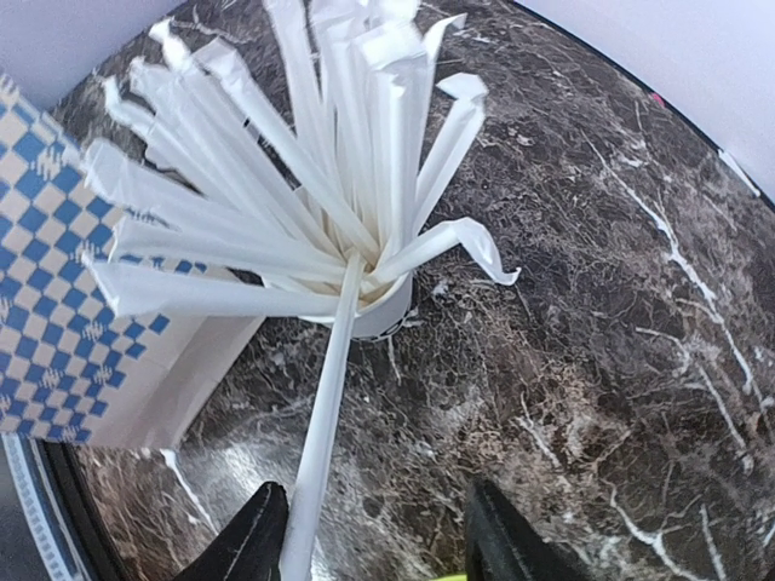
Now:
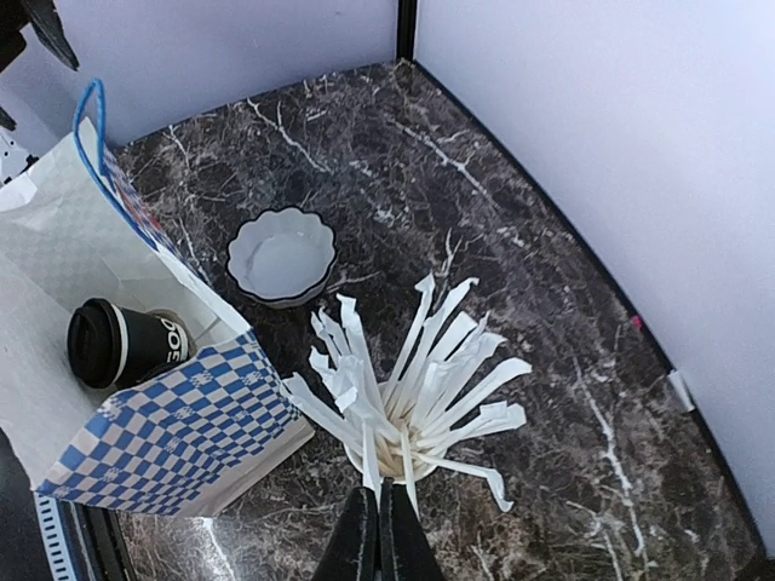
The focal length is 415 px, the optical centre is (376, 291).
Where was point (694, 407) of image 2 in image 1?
[759, 191]
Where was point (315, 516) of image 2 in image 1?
[291, 418]
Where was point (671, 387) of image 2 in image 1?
[725, 166]
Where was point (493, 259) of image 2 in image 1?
[456, 61]
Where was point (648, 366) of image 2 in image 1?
[688, 143]
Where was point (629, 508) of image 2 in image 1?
[721, 327]
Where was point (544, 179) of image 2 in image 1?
out of view
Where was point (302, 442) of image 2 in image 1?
[255, 324]
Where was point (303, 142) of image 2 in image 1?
[222, 27]
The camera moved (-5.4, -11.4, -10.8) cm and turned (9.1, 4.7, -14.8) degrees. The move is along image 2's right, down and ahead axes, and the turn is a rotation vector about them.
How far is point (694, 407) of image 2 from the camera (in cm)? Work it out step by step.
Match in image 1: (759, 191)
Lens distortion: too large to triangulate
Depth by eye ~ 45.1 cm
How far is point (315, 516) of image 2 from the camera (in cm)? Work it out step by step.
Match in image 1: (291, 418)
Lens distortion: too large to triangulate
Depth by eye ~ 38.4 cm
